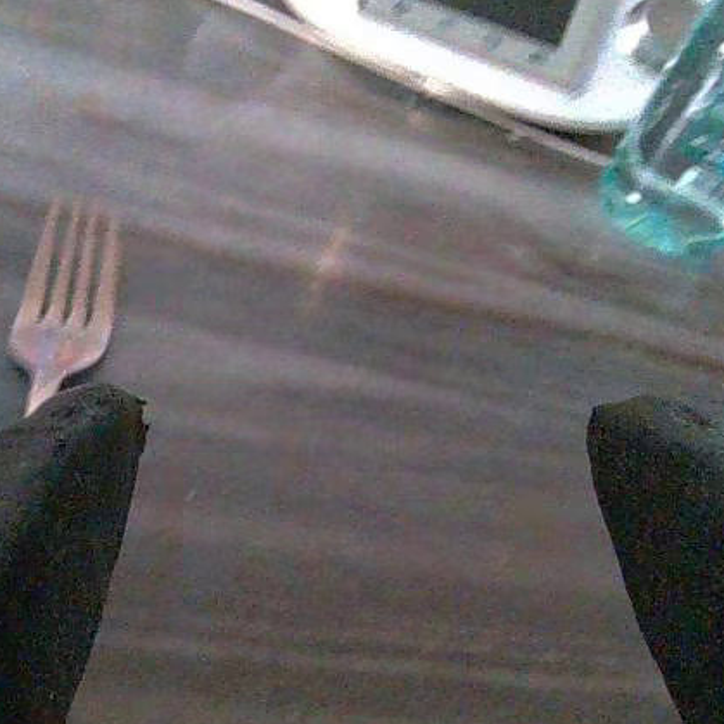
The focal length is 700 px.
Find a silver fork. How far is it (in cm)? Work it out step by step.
Pixel: (61, 330)
Edges: (22, 299), (111, 326)
Apparent size = √((111 - 22)² + (326 - 299)²) = 93 px
Real size ≈ 2.5 cm
Depth = focal length × real size / apparent size = 700 × 2.5 / 93 = 18.8 cm
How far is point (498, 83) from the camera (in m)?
0.359
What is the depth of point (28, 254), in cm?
20.1
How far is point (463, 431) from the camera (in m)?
0.198
